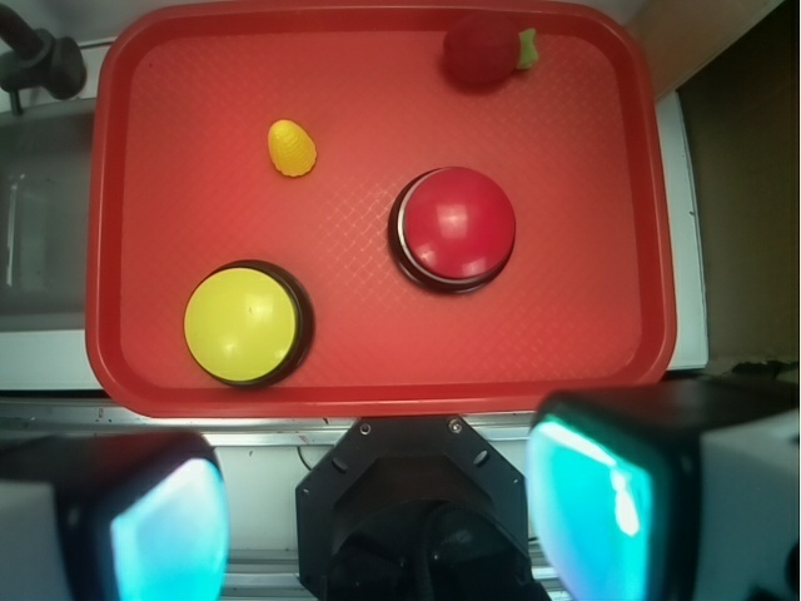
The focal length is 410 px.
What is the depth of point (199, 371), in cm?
28.7
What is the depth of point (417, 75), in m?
0.303
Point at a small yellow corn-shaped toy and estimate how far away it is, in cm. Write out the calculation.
Location: (292, 149)
Edges: (292, 120), (292, 177)
Apparent size = 177 − 120 = 57 px
Physical size ≈ 3.9 cm
Distance from the camera = focal length × physical size ÷ apparent size = 410 × 3.9 ÷ 57 = 28.1 cm
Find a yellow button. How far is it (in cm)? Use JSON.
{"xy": [244, 324], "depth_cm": 25.1}
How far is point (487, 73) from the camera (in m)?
0.291
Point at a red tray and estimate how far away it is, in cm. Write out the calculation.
Location: (376, 75)
Edges: (90, 209), (666, 209)
Apparent size = 666 − 90 = 576 px
Physical size ≈ 41.0 cm
Distance from the camera = focal length × physical size ÷ apparent size = 410 × 41.0 ÷ 576 = 29.2 cm
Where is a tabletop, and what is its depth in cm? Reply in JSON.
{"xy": [257, 488], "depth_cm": 28.3}
